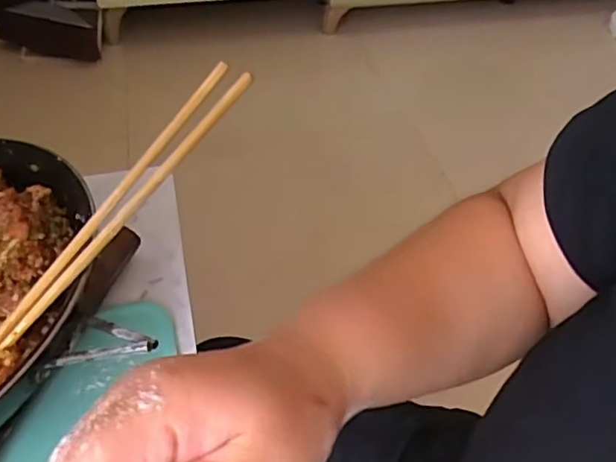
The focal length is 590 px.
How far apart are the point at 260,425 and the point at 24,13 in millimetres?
2114

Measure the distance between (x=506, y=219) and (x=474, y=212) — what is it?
18 millimetres

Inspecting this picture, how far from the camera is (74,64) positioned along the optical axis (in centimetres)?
192.0

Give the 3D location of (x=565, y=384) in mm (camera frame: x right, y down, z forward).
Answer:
(88, 52, 206)

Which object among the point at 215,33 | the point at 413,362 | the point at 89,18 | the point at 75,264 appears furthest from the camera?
the point at 215,33

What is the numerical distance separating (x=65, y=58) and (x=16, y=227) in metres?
1.794

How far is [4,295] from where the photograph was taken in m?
0.372

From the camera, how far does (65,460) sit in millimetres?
161

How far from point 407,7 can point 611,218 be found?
2.023 metres

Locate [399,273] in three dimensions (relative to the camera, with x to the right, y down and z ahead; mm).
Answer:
(44, 20, 287)

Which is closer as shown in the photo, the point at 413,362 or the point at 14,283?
the point at 413,362

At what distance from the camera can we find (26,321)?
35.4cm

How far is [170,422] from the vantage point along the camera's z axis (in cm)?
17.1

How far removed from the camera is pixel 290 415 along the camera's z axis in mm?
190

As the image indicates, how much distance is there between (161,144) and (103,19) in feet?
6.100

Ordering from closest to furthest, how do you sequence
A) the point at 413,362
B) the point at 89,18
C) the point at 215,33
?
the point at 413,362
the point at 89,18
the point at 215,33

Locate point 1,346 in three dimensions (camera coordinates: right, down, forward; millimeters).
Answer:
(-188, 71, 352)

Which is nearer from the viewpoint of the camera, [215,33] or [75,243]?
[75,243]

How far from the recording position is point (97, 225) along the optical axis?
1.186 feet

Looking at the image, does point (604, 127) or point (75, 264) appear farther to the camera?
point (75, 264)

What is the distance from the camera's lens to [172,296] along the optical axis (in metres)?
0.508

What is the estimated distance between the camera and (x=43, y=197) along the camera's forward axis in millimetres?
446

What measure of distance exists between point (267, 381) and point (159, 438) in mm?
39
